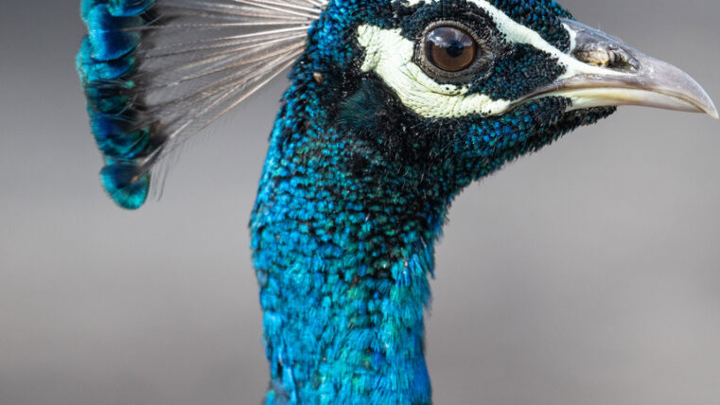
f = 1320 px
Please report the distance between the lens and the peacock near (338, 119).
(A) 0.662 m
(B) 0.311 m
(B)
